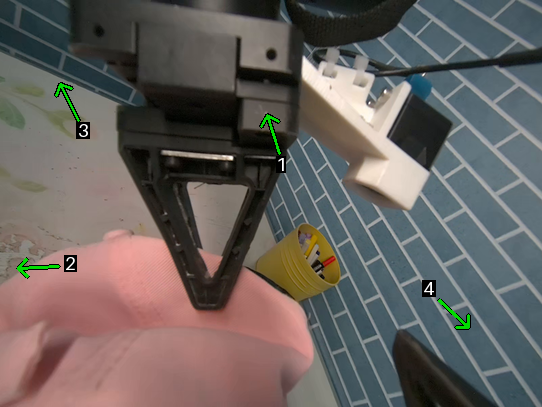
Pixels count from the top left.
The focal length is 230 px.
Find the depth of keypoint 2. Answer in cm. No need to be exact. Close to 25 centimetres.
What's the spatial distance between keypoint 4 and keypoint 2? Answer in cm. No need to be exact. That's roughly 63 centimetres.
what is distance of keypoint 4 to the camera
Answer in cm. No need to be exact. The depth is 37 centimetres.
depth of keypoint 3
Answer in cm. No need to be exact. Maybe 43 centimetres.
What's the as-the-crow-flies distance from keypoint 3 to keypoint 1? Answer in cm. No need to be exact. That's roughly 55 centimetres.
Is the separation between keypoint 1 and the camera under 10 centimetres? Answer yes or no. Yes.
